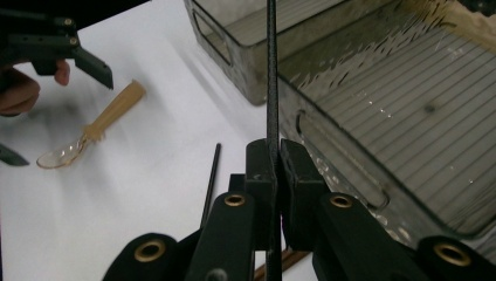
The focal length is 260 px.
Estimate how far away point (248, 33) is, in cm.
33.9
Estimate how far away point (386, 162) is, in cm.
21.8
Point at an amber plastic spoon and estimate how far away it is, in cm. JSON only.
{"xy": [88, 137], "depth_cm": 27.1}
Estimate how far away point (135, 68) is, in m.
0.333
